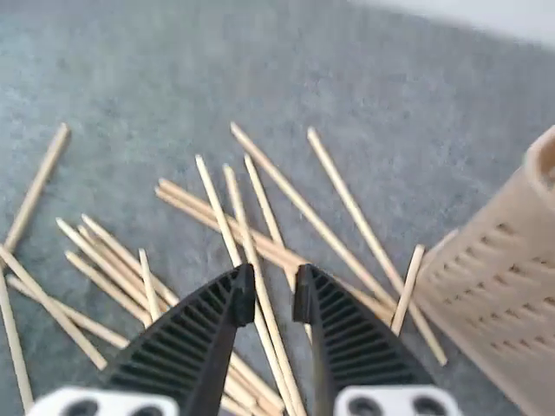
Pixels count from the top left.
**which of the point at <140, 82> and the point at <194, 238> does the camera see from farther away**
point at <140, 82>

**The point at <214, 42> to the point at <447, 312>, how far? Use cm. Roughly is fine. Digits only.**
30

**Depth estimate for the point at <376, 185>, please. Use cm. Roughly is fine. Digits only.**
30

